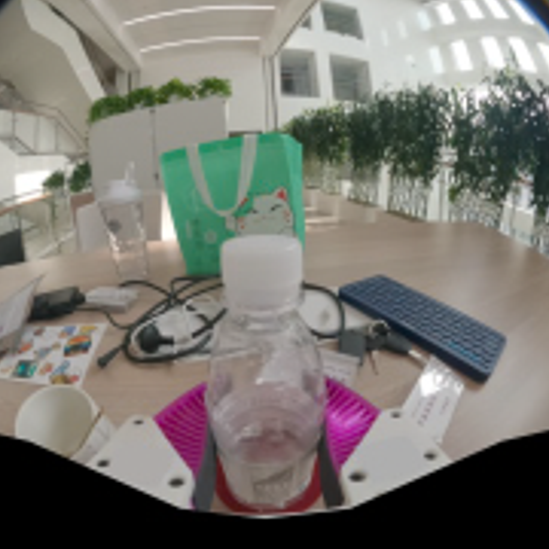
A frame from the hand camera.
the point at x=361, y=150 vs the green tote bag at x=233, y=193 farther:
The point at x=361, y=150.
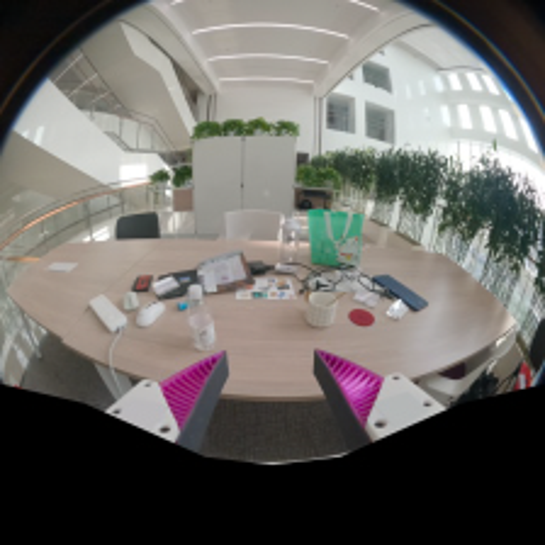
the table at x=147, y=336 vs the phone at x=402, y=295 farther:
The phone.
